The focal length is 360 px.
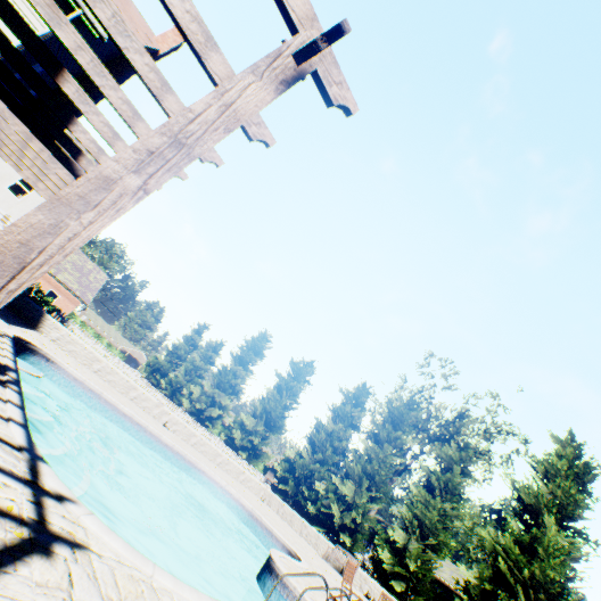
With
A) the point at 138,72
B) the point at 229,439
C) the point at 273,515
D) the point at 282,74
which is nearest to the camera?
the point at 282,74

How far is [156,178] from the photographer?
1316mm

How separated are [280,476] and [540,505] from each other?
1744 cm

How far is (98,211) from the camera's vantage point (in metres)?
1.22

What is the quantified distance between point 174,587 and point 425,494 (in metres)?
22.5

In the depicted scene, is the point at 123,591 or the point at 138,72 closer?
the point at 138,72

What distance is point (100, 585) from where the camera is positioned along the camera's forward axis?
3330mm

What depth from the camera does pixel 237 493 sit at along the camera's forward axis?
18.0 metres

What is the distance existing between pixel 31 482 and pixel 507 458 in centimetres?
4606

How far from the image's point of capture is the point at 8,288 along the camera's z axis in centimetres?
110

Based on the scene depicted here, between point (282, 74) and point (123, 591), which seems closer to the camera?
point (282, 74)

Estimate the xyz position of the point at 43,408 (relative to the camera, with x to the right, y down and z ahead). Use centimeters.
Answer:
(-873, 364, 1301)

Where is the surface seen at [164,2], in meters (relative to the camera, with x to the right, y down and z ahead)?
(-0.77, -1.70, 2.06)

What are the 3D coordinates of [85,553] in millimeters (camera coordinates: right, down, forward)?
(-2009, 2375, 3613)

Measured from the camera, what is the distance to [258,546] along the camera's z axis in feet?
51.9

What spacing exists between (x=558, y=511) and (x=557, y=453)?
312 cm

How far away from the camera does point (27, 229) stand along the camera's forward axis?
1.11m

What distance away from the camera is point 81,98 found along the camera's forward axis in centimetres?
386

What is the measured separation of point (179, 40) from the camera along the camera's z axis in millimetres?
15004

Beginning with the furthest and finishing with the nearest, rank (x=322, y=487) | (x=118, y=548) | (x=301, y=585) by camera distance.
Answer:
(x=322, y=487)
(x=301, y=585)
(x=118, y=548)

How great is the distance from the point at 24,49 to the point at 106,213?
1089 centimetres

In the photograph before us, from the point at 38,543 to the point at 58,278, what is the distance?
151ft

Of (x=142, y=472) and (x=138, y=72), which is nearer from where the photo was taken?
(x=138, y=72)
